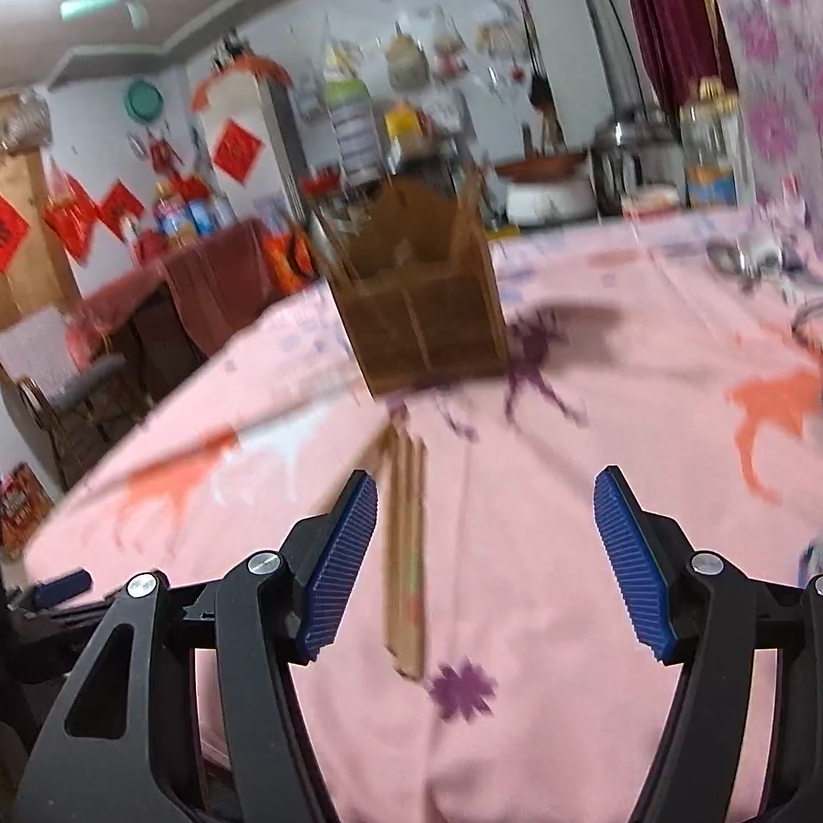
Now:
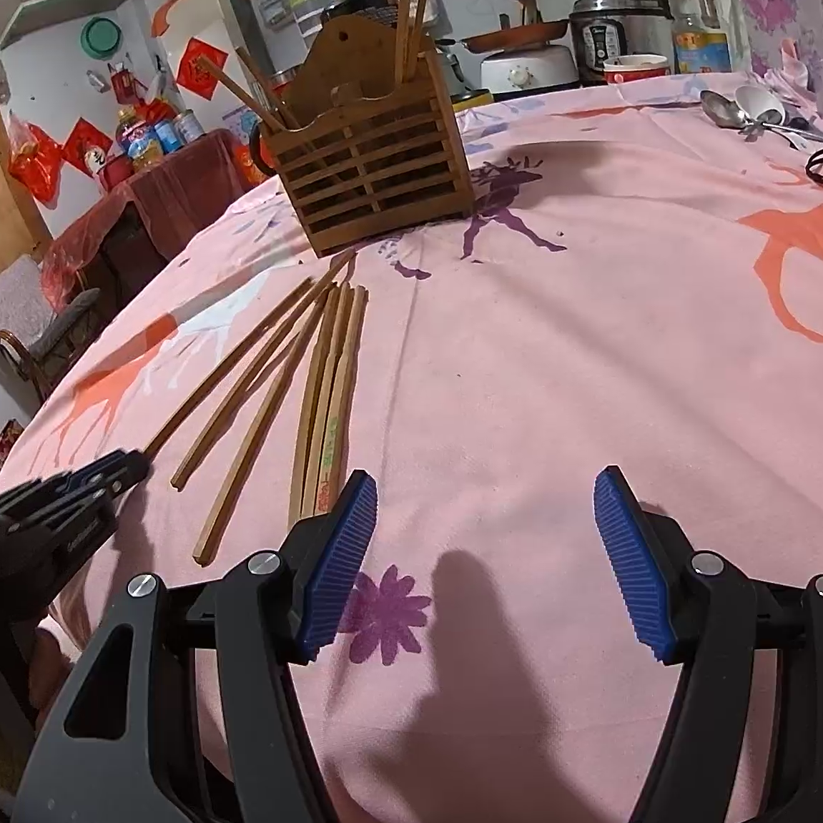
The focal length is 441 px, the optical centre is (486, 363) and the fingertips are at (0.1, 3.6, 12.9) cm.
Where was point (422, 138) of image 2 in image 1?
[469, 306]
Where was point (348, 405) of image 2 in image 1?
[422, 542]
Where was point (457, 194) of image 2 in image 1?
[498, 358]
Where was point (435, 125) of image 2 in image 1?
[481, 296]
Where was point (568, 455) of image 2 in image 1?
[587, 589]
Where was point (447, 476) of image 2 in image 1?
[503, 600]
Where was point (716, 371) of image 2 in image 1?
[693, 527]
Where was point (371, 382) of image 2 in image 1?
[439, 525]
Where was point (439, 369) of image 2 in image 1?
[492, 520]
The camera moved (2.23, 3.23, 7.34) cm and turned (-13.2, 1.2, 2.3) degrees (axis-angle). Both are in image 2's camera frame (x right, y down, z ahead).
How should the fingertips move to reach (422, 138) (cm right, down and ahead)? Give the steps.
In image 1: (469, 306)
Lens distortion: too large to triangulate
Depth by eye: about 29.5 cm
Right of the camera: about -4.7 cm
Down from the camera: about -16.8 cm
Offset = (right, down, depth) - fingertips = (-4.7, -16.8, 29.5) - (0.1, 3.6, 12.9) = (-4.8, -20.4, 16.6) cm
Is that point where the fingertips would close? no
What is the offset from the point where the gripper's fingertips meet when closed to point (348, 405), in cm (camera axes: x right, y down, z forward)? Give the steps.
In image 1: (422, 542)
Lens distortion: small
Corrected for the turn = (422, 542) rotated by (13.2, -1.2, -2.3) degrees = (422, 435)
Disparity in x = 422 - 348 = 74 px
Pixels from centre = 422 - 486 = -64 px
Depth = (focal length * move right - pixels from centre * move ahead) / disparity = (441 * 2.23 - (-64) * 7.34) / 74 = (983.43 - (-469.76)) / 74 = 1453.19 / 74 = 19.6 cm
Right of the camera: about -6.4 cm
Down from the camera: about 1.9 cm
Offset = (right, down, depth) - fingertips = (-6.4, 1.9, 19.6) - (0.1, 3.6, 12.9) = (-6.5, -1.7, 6.7) cm
Is that point where the fingertips would close? no
